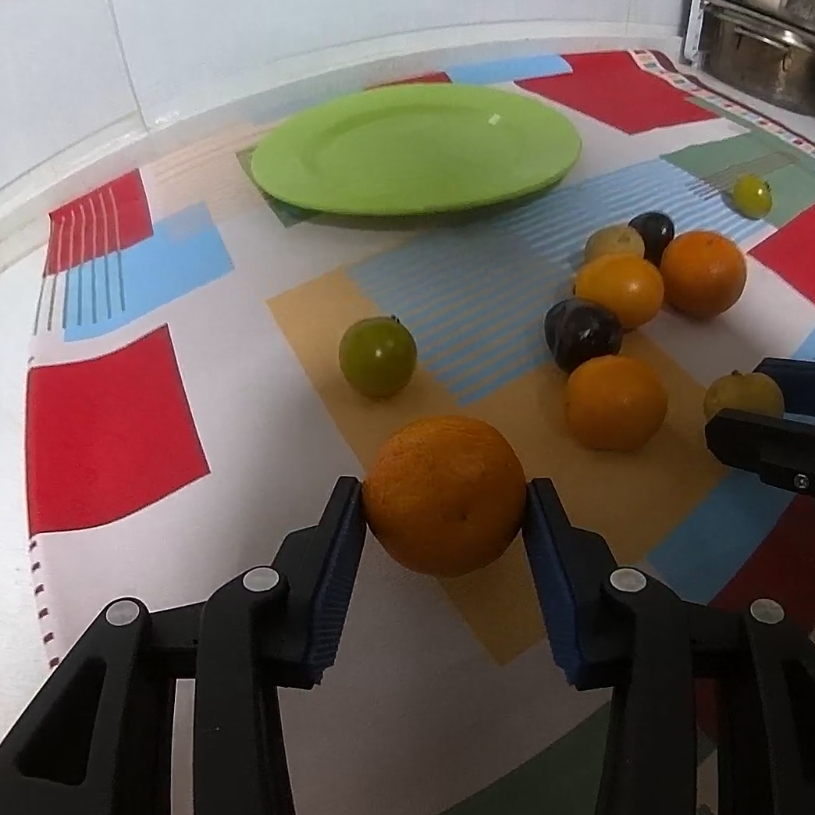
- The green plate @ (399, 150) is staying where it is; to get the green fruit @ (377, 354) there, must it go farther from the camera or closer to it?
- Farther
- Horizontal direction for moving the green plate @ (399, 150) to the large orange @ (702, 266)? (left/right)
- Right
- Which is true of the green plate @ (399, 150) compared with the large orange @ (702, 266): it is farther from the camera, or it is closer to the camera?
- Farther
